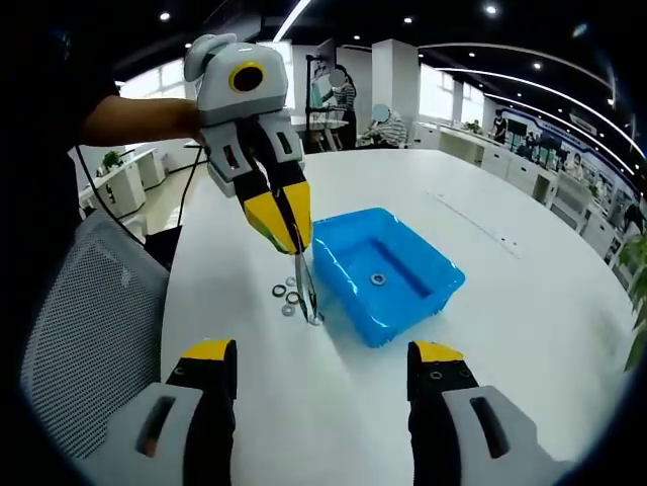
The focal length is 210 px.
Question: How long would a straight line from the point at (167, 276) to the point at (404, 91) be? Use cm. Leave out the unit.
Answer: 479.2

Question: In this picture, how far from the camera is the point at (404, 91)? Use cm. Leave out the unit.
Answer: 327.9

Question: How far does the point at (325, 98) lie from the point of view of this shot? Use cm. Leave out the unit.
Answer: 164.4

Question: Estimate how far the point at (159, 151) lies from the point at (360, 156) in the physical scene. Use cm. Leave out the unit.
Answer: 438.2

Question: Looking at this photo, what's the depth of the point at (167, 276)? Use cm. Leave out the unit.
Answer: 26.7

